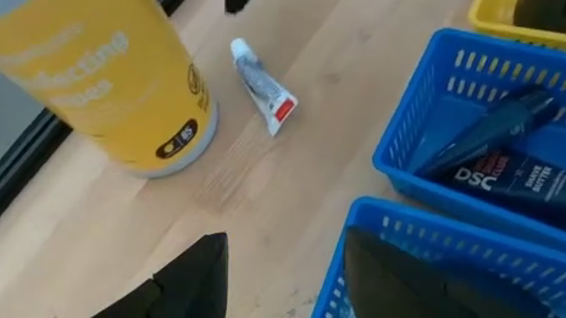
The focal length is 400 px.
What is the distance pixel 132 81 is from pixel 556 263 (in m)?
0.251

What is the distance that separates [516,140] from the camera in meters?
0.263

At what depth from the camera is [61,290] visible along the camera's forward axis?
304 mm

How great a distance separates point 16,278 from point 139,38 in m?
0.243

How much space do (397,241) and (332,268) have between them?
53mm

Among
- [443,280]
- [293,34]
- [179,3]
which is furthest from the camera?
[179,3]

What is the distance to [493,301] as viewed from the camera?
0.068 meters

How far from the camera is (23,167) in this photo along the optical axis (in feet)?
1.156

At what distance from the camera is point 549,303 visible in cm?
23.6

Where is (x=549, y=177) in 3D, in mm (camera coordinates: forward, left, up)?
(254, -161, -11)

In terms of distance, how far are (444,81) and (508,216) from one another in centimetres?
12.3

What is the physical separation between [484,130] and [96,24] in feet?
0.780

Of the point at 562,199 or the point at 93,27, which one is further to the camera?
the point at 562,199

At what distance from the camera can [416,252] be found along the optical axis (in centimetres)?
25.2

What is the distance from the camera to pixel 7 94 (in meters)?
1.764

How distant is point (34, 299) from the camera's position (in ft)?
1.000

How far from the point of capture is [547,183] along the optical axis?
9.95 inches

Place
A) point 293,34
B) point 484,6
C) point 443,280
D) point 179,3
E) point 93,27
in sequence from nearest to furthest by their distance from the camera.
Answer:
1. point 443,280
2. point 93,27
3. point 484,6
4. point 293,34
5. point 179,3

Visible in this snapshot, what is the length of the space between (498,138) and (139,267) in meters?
0.269

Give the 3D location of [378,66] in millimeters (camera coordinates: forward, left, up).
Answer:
(341, -79, 77)

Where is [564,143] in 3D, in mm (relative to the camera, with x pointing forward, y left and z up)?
(282, -188, 10)

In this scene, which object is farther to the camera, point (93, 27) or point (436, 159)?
point (436, 159)

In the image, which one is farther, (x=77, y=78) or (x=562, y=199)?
(x=562, y=199)
